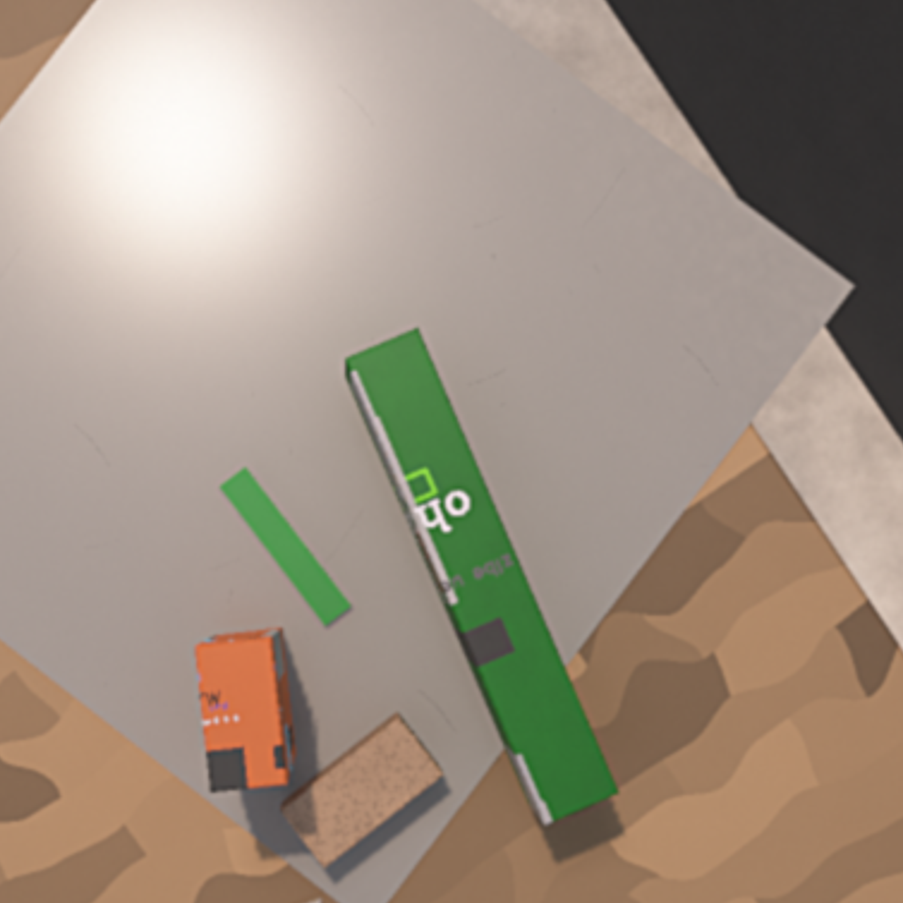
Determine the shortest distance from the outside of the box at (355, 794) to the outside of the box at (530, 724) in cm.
2.8
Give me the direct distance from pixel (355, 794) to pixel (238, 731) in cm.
7.7
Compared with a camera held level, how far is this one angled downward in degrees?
83
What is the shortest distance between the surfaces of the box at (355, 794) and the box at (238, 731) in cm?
1.2
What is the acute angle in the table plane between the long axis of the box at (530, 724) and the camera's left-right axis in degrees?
67
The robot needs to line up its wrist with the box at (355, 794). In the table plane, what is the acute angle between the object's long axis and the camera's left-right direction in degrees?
38
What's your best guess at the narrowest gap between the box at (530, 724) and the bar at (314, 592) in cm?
3.6
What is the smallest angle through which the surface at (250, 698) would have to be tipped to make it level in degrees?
0
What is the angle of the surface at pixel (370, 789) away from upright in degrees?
90
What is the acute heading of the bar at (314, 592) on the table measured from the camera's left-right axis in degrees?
52
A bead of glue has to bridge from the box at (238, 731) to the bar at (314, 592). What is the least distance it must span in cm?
1.5
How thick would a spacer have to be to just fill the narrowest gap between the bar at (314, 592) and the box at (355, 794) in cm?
4.7
